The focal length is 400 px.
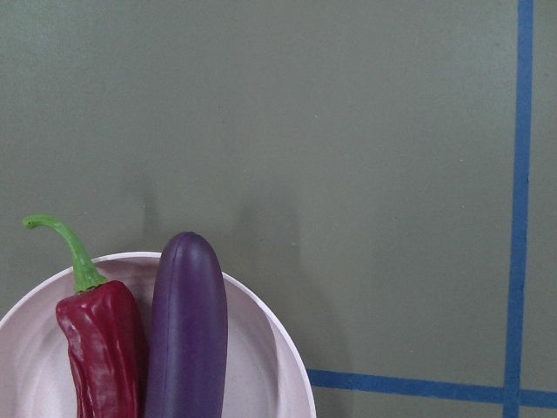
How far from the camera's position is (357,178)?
0.869ft

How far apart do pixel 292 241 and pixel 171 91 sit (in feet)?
0.426

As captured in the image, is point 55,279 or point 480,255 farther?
point 480,255

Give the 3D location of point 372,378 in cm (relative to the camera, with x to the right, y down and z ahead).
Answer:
(5.9, 10.5, 25.3)

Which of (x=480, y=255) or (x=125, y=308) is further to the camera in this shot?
(x=480, y=255)

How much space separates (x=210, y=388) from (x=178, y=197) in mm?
121

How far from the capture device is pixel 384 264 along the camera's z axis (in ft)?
0.851

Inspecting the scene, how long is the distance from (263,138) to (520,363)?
0.714 feet

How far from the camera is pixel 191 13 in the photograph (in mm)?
277

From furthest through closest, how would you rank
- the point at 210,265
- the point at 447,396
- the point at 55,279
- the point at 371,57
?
the point at 371,57, the point at 447,396, the point at 55,279, the point at 210,265

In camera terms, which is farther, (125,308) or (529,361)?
(529,361)

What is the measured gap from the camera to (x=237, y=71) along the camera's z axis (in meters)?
0.273

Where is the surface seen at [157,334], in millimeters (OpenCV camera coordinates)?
(-60, 62, 201)

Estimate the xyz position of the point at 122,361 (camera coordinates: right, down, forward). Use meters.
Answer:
(-0.082, 0.080, 0.212)

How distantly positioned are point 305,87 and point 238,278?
0.134 m

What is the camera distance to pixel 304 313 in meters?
0.257

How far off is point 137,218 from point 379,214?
15.7 centimetres

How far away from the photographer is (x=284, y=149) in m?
0.267

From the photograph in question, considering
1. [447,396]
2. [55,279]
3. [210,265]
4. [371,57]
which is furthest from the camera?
[371,57]

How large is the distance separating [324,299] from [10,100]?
0.249 meters

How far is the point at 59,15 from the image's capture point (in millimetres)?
278

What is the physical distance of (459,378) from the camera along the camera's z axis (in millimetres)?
252

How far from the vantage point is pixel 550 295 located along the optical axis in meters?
0.257
